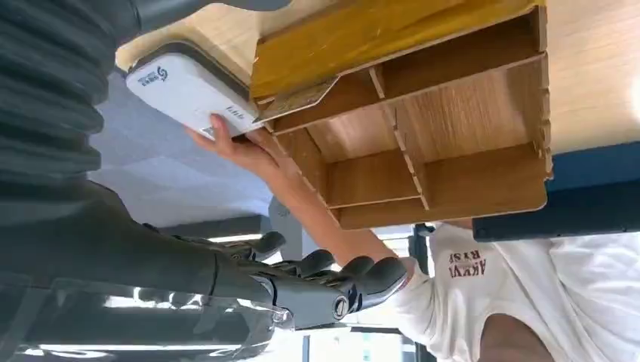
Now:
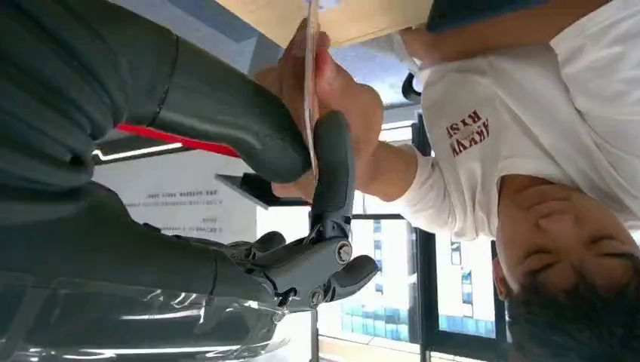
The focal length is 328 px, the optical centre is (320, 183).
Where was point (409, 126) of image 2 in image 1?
[407, 237]
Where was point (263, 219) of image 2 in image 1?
hidden
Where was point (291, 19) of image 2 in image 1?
hidden
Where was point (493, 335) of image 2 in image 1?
out of view
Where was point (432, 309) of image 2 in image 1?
out of view
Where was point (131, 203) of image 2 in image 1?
hidden
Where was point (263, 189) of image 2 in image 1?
hidden
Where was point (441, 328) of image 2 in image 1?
out of view
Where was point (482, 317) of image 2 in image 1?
out of view
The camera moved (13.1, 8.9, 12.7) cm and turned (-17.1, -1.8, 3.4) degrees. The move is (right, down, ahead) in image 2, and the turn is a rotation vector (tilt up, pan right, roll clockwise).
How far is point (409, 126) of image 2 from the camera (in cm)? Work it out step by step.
In image 1: (407, 237)
Lens distortion: small
Corrected for the turn = (407, 237) rotated by (17.1, 1.8, -3.4) degrees = (418, 133)
Disparity in x = 418 − 409 = 9 px, too small to triangulate
Estimated depth ≈ 358.4 cm
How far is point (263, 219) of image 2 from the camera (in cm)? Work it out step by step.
In image 1: hidden, so can't triangulate
Estimated depth ≈ 336.1 cm
